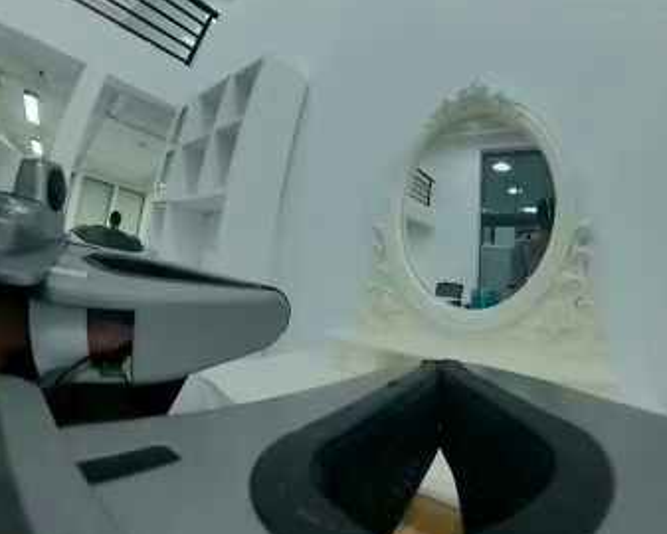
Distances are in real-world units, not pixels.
Please estimate how far point (434, 256) lies from point (479, 0).
=> 97.9 cm.
Tell me the distance between the camera and point (402, 20).
=> 97.5 cm.
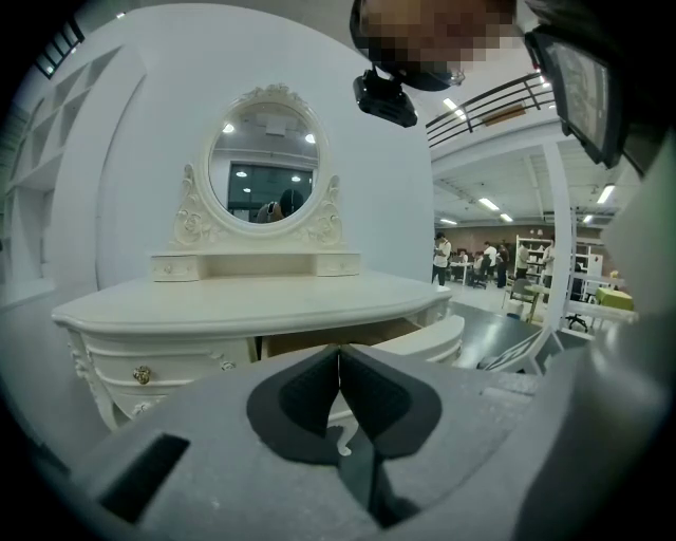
Please estimate how far point (409, 156) lies from point (247, 198).
=> 94.4 cm.
Tell me the distance between the camera and point (361, 321).
=> 26.4 cm.
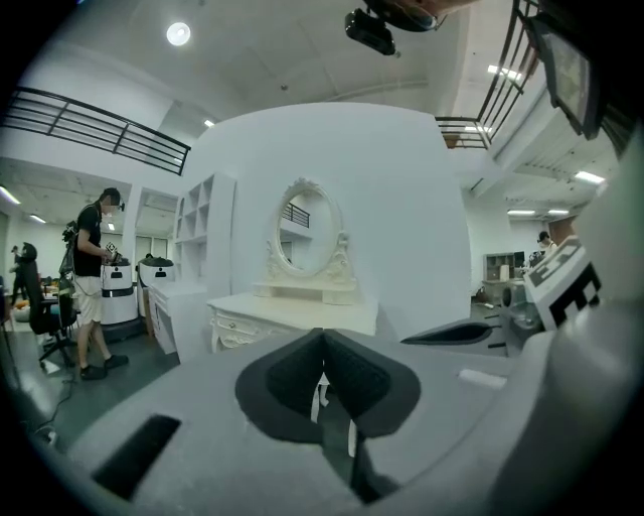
Please estimate how far point (195, 310) lies from point (193, 210).
=> 106.2 cm.
Tell me the distance between the camera and point (380, 252).
=> 85.6 cm.
